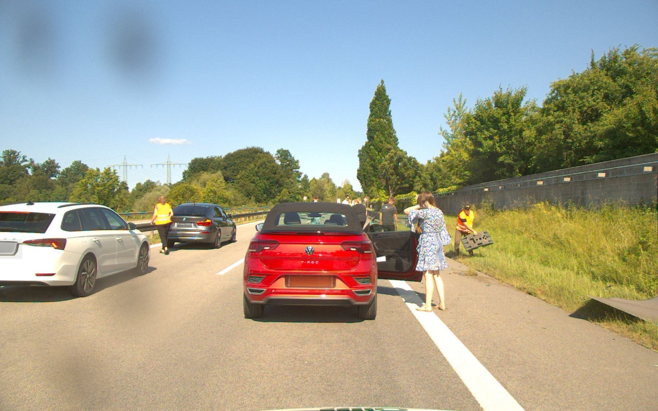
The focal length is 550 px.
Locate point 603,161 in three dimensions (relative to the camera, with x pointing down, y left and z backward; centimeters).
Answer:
(-123, -857, -1761)

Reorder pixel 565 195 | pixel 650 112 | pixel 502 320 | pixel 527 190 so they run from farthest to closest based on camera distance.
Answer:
1. pixel 527 190
2. pixel 565 195
3. pixel 650 112
4. pixel 502 320

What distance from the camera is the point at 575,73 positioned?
22254 mm

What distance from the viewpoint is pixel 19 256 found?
802 centimetres

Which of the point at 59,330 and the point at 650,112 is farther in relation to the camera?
the point at 650,112

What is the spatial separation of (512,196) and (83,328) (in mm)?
22698

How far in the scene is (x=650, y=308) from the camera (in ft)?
27.2

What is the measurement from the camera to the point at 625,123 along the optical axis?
1713 centimetres

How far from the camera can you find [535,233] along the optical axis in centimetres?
1914

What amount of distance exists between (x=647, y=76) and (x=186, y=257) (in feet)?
56.7

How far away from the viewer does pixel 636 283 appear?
36.2 feet

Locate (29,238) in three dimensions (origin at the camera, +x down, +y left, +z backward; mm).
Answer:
(496, 4422, -8019)

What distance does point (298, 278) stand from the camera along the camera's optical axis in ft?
22.9

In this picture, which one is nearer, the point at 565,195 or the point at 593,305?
the point at 593,305

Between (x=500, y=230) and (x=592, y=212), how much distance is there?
5985mm

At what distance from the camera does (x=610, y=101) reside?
20.8 metres

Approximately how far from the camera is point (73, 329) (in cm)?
663

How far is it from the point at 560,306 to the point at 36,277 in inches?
308

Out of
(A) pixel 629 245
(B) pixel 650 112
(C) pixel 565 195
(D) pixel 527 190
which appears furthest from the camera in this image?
(D) pixel 527 190

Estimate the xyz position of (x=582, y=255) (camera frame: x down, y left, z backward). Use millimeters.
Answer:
(1287, -6273, -13990)

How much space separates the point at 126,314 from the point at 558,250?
38.9 feet

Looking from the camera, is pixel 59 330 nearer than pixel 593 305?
Yes

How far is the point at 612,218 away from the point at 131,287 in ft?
42.1
